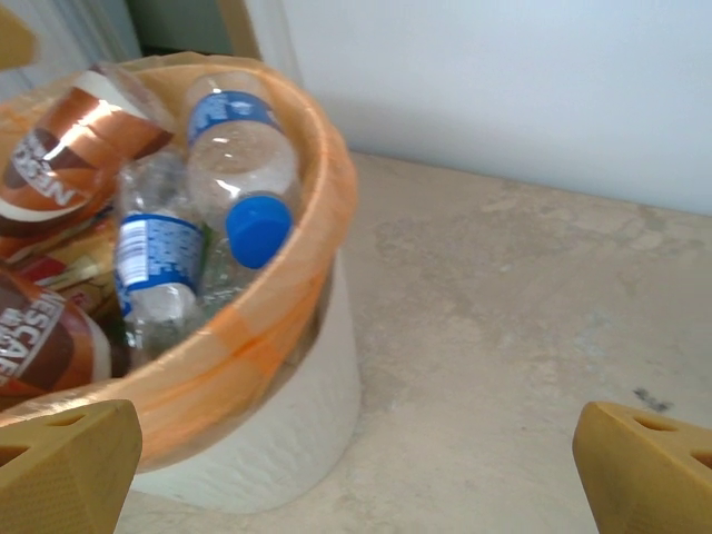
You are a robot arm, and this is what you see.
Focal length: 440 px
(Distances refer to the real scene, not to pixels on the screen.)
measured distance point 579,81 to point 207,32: 251.4 cm
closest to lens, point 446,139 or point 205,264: point 205,264
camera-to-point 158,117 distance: 26.3 cm
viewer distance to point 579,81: 49.8 cm
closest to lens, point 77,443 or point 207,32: point 77,443
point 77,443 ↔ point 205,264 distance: 17.2 cm
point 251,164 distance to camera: 20.8 cm
